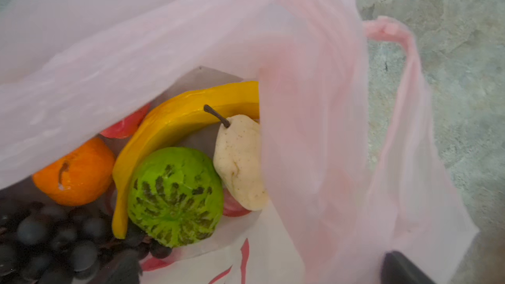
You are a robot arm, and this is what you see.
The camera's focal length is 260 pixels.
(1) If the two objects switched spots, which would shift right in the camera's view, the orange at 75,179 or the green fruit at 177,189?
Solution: the orange
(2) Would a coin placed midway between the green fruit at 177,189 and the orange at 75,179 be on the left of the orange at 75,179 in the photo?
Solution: no
